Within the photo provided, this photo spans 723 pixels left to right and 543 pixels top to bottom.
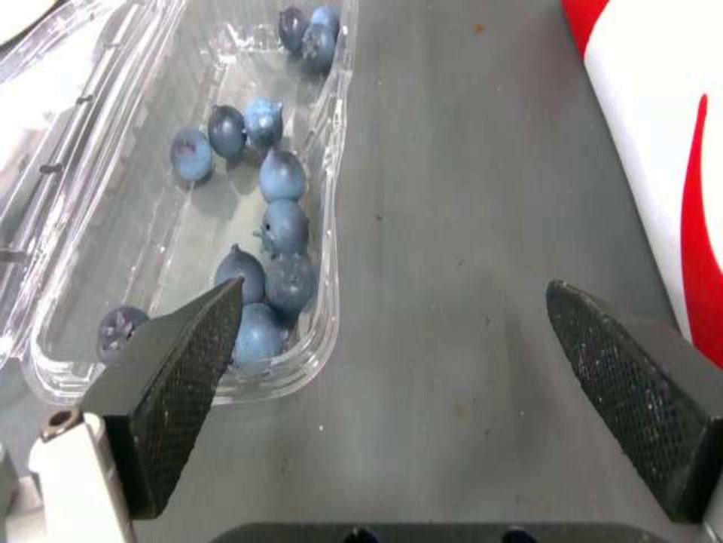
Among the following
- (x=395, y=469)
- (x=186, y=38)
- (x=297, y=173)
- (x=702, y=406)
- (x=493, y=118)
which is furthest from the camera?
(x=186, y=38)

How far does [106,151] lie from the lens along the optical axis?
0.20 m

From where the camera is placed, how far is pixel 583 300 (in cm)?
10.0

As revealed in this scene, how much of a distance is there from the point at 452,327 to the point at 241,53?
0.19 m

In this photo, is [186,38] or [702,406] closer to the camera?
[702,406]

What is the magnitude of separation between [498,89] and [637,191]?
8.3 centimetres

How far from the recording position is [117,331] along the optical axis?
0.442 feet

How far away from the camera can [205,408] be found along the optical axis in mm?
94

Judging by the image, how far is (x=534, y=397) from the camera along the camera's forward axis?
0.411 feet

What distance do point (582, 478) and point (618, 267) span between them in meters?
0.07

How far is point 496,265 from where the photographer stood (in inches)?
5.90

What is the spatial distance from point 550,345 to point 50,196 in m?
0.24

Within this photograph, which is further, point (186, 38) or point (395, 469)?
point (186, 38)

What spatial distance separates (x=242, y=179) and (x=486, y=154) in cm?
12.2

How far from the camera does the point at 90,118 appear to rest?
212mm

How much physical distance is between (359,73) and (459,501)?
0.591 ft

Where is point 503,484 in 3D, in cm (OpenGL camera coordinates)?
(4.5, -4.9, -11.4)

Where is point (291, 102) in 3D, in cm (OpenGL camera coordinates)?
(-3.9, 7.4, -20.9)

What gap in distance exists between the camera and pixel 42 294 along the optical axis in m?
0.16

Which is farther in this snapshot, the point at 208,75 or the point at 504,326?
the point at 208,75

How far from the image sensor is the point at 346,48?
0.23 m

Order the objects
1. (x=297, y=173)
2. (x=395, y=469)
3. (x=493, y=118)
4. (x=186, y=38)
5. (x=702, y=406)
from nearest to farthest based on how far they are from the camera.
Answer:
1. (x=702, y=406)
2. (x=395, y=469)
3. (x=297, y=173)
4. (x=493, y=118)
5. (x=186, y=38)

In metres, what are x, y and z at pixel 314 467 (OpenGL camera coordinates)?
(-0.015, -0.047, -0.119)
